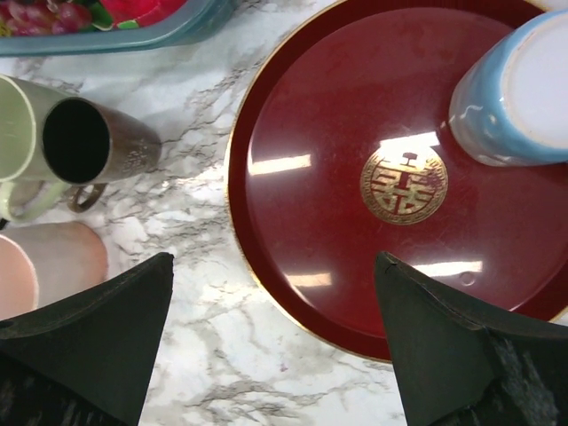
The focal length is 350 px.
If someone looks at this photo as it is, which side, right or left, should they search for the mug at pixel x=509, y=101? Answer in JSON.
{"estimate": "right"}
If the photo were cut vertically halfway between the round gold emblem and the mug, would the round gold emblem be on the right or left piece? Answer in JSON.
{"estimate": "left"}
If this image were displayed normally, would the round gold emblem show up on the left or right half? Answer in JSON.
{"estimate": "right"}
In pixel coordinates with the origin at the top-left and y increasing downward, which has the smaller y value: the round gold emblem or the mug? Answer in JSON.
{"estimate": "the mug"}
